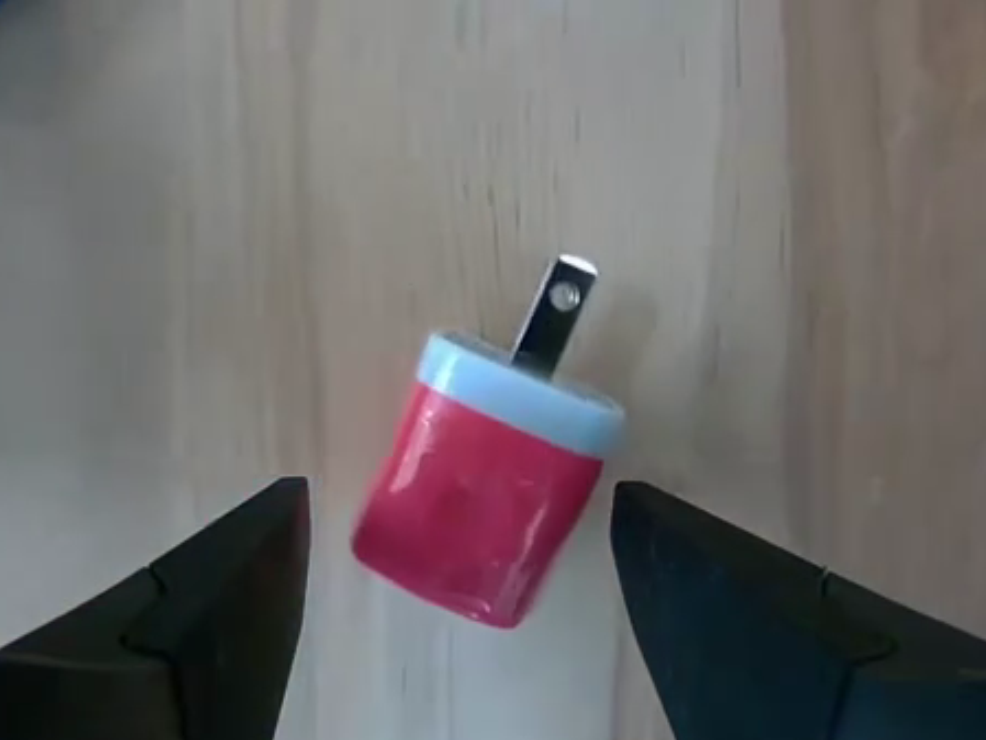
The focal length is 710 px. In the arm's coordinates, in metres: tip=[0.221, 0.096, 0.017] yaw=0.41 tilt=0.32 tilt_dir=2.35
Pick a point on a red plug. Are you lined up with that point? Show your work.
Red plug: at (475, 503)
Where the gripper would land: (463, 524)
Gap right in the picture ~ 0.003 m
Gap up in the picture ~ 0.006 m
Picture right, in the arm's axes = (cos(yaw), sin(yaw)) = (cos(0.41), sin(0.41)) = (0.917, 0.399)
Picture up, in the arm's axes = (-sin(yaw), cos(yaw)) = (-0.399, 0.917)
Move = gap right * picture right + gap up * picture up = 0.003 * (0.917, 0.399) + 0.006 * (-0.399, 0.917) = (0.000, 0.007) m
Goal = tip + move = (0.221, 0.096) + (0.000, 0.007) = (0.221, 0.103) m
Distance to move = sqrt(0.000**2 + 0.007**2) = 0.007 m
Lined up (within 0.02 m)? 0.007 < 0.02, so yes
